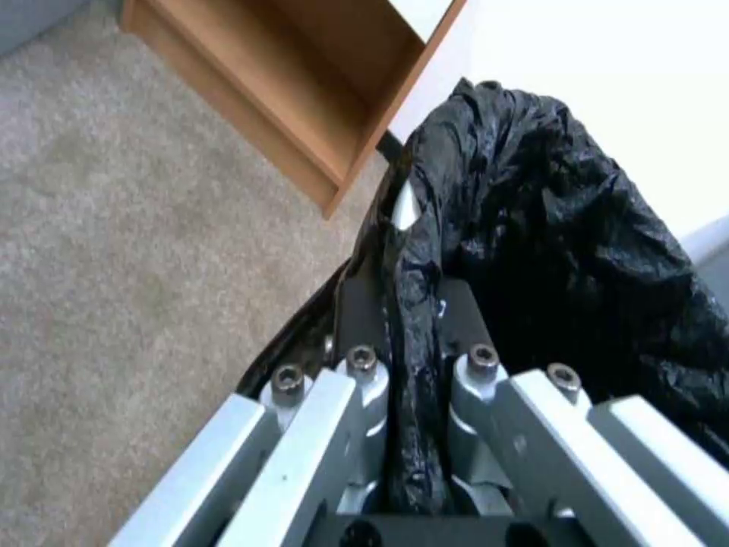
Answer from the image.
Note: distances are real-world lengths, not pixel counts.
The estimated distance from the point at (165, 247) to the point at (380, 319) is 42.1 centimeters.
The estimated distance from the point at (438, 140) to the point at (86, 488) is 34.2 centimeters.
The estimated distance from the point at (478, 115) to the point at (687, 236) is 108.0 centimeters.
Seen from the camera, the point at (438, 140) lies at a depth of 14.1 centimeters.
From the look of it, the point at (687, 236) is 92.7 centimeters from the camera.
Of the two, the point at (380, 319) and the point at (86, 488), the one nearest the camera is the point at (380, 319).
